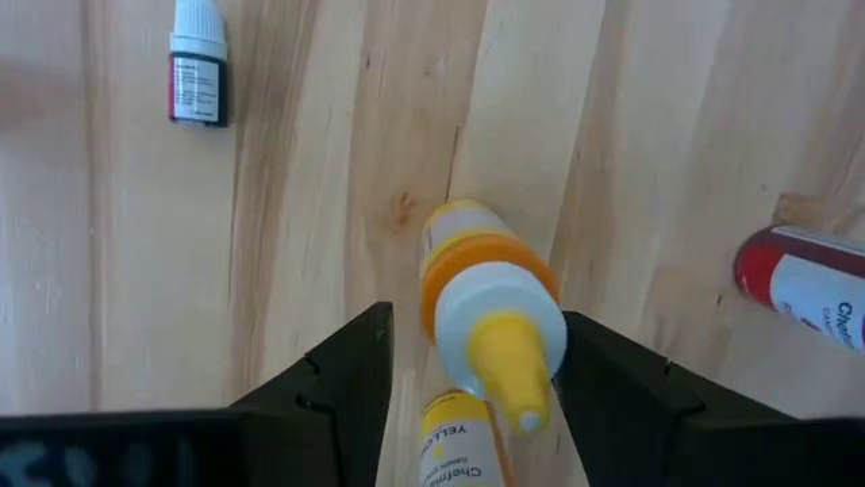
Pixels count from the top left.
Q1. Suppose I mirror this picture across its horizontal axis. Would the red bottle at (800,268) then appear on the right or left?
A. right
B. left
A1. A

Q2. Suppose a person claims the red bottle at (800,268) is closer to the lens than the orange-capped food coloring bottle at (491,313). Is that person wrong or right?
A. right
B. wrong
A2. B

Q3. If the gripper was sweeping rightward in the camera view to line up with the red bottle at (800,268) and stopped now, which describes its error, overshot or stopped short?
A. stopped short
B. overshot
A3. A

